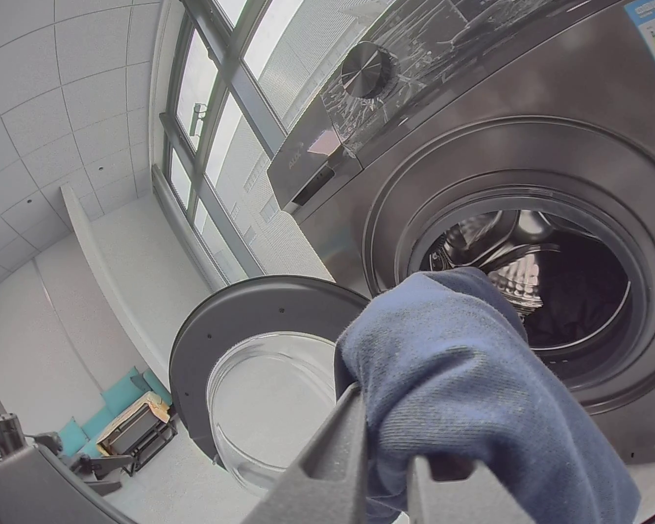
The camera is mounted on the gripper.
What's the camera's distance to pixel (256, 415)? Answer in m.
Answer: It's 0.385 meters away.
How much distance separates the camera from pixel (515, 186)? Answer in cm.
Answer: Close to 19.0 centimeters.
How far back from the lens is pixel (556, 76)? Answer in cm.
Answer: Pixel (556, 76) sits about 11.3 centimeters away.
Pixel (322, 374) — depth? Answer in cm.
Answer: Roughly 35.1 centimeters from the viewpoint.
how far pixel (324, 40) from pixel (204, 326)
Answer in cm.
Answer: Around 130.7 centimeters, point to point.
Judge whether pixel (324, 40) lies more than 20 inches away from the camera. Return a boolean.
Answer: True
